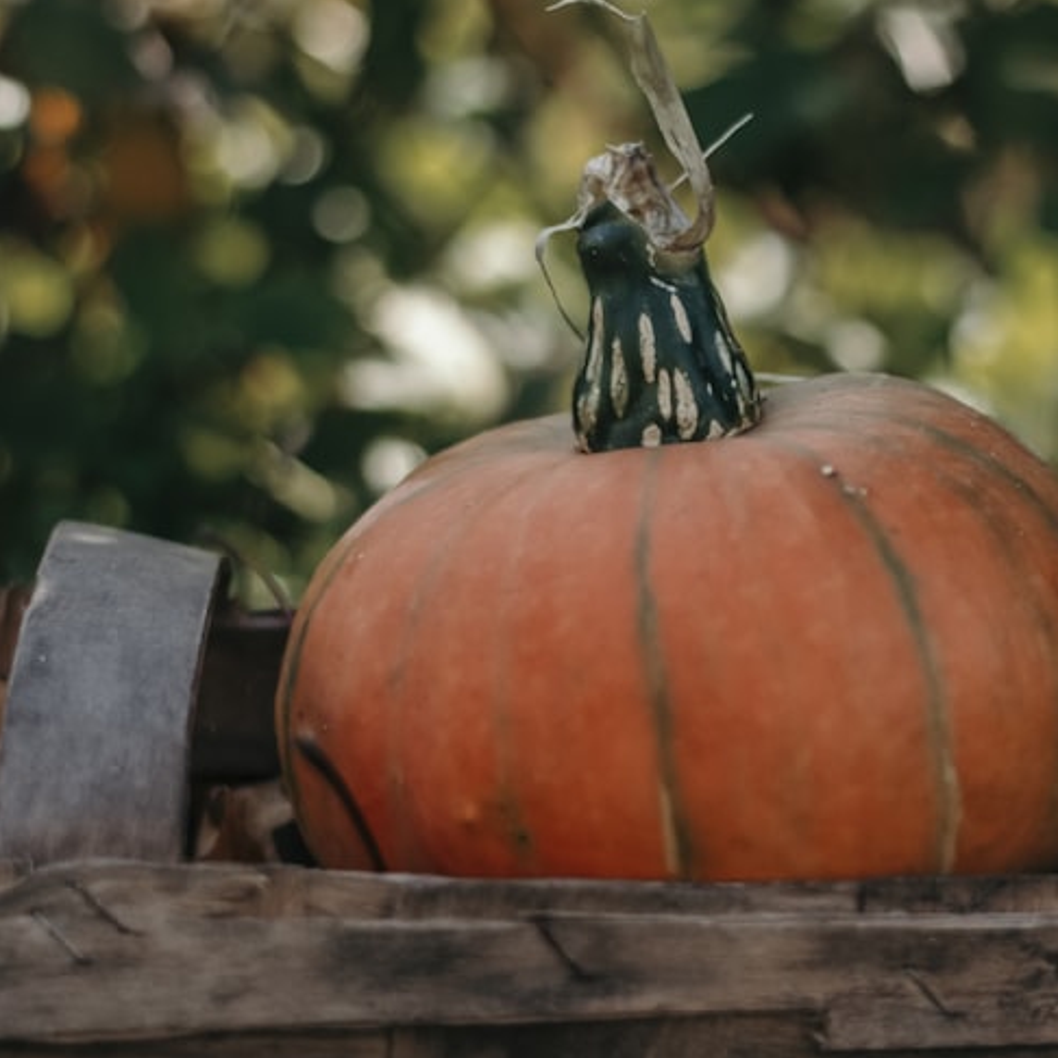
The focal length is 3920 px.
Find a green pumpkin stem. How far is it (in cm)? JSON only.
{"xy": [654, 345], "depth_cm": 96.0}
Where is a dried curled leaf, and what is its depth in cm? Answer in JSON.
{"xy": [634, 162], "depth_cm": 96.9}
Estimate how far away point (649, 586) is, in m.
0.90
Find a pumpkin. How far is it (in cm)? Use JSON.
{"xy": [708, 612], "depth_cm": 89.7}
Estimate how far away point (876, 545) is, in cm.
91.2
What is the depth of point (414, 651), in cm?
91.8
